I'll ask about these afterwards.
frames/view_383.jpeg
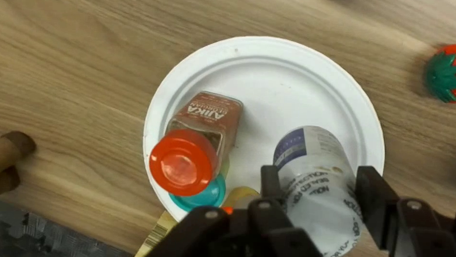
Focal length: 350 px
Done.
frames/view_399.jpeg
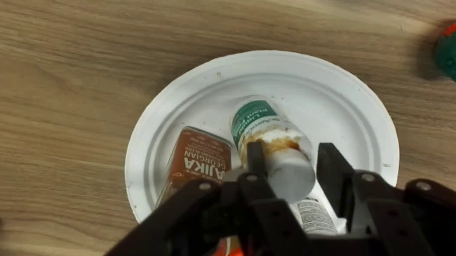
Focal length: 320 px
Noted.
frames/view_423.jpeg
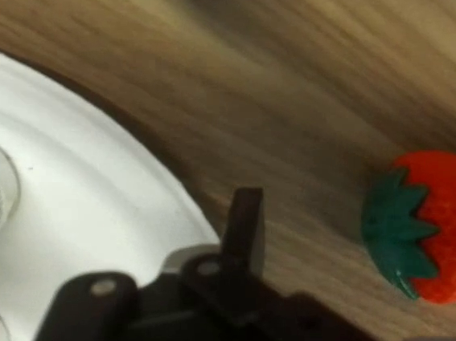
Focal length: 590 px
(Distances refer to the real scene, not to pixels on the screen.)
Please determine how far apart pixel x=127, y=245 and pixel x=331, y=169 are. around 75 mm
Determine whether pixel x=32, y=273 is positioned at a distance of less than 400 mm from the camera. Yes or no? yes
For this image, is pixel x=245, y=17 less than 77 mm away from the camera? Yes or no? no
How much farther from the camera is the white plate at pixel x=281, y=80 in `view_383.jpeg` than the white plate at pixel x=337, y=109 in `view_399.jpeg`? 62 mm
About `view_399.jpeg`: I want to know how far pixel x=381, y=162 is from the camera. around 252 mm
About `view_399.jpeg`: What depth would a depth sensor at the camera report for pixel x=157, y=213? around 105 mm
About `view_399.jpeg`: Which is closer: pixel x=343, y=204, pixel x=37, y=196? pixel x=343, y=204
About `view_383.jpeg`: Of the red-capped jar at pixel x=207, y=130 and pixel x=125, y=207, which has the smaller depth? the red-capped jar at pixel x=207, y=130
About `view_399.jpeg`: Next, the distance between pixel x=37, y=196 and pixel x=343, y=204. around 265 mm
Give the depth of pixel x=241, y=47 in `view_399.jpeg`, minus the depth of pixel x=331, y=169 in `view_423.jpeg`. 34 mm
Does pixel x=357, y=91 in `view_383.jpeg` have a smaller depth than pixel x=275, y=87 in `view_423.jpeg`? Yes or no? no
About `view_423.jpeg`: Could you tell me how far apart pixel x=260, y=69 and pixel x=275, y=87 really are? around 8 mm
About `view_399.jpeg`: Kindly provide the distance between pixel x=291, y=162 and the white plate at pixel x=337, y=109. around 105 mm
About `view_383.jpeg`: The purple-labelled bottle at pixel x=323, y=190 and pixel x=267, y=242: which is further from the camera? the purple-labelled bottle at pixel x=323, y=190
